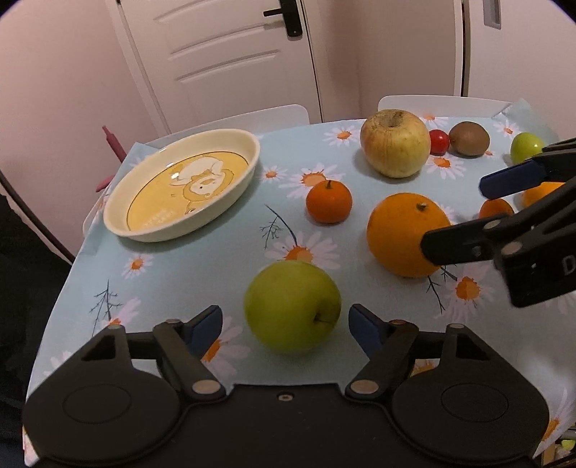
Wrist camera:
What depth would a depth sensor at the camera report for pixel 328,291?
(a) 13.8cm
(b) 7.7cm
(c) 4.3cm
(d) 2.4cm

a

Between pixel 184,310 and pixel 386,346, which is at greater depth?
(a) pixel 386,346
(b) pixel 184,310

b

how far is pixel 129,42 from pixel 328,291 in real life
(a) 81.3cm
(b) 48.1cm
(c) 137.7cm
(d) 233.0cm

c

How far is pixel 129,42 from where the picture was taken?
(a) 79.2cm
(b) 53.4cm

a

Camera-to-pixel 333,203 range?
(a) 21.3cm
(b) 10.6cm
(c) 5.2cm
(d) 2.6cm

a

Range to pixel 275,43?
(a) 89.9cm
(b) 189.8cm

a

What's the z-distance of pixel 217,176 from the camera?
(a) 15.6cm
(b) 30.6cm
(c) 60.1cm
(d) 117.9cm

b

